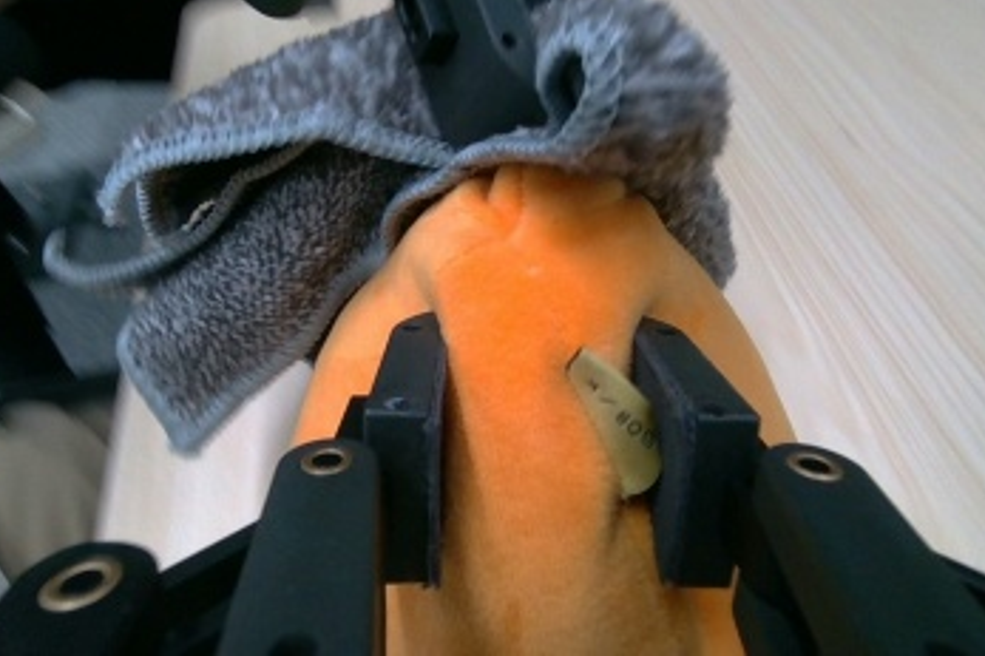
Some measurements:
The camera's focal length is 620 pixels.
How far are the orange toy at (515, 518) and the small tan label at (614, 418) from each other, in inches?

0.7

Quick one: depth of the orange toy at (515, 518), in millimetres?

76

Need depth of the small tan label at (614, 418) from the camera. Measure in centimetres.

8.0

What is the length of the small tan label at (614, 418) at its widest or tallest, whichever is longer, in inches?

0.7

